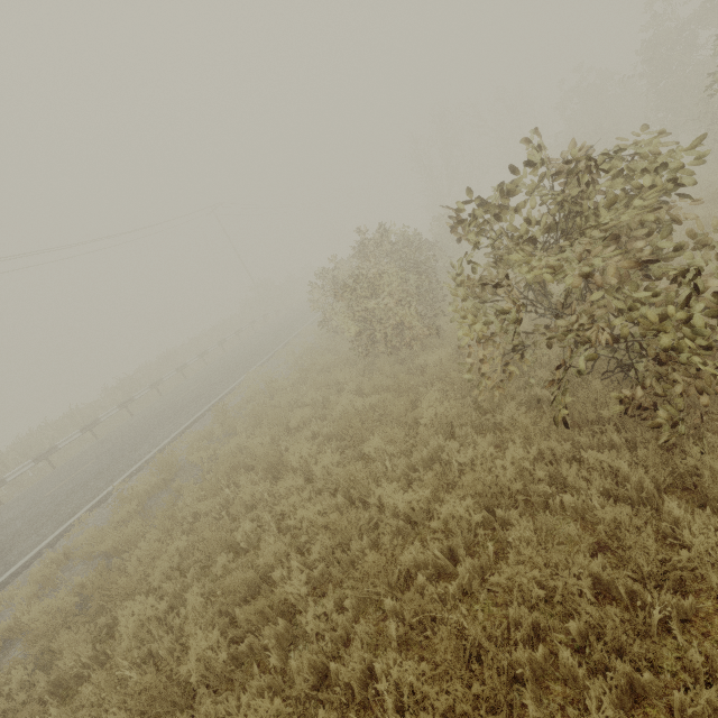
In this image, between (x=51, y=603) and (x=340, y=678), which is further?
(x=51, y=603)

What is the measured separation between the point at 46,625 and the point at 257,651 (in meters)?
4.48

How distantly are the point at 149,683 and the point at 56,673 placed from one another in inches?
86.8

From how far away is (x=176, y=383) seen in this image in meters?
22.6

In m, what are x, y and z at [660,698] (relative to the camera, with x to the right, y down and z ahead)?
(2.16, 2.44, 2.58)

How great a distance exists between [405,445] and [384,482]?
0.80m

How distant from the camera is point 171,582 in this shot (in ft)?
17.5

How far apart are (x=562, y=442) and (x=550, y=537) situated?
1.24m

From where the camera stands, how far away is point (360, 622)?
386cm

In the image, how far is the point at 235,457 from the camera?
848 centimetres

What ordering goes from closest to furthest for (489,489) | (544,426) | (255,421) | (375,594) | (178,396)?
1. (375,594)
2. (489,489)
3. (544,426)
4. (255,421)
5. (178,396)

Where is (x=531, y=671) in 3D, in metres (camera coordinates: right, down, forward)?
(1.37, 2.48, 2.85)

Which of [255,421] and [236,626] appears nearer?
[236,626]

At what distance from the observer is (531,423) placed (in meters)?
4.89

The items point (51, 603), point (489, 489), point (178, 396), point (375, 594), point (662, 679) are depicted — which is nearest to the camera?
point (662, 679)

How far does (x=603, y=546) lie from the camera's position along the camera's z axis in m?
3.66

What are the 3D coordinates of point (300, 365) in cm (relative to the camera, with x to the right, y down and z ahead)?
(-236, 25, 1438)

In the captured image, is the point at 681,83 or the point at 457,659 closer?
the point at 457,659

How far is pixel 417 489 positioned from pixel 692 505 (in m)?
2.80

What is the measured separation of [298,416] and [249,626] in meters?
4.54

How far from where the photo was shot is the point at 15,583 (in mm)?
7801

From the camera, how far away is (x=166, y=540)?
20.0 ft

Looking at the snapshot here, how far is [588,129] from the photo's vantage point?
27.7 metres
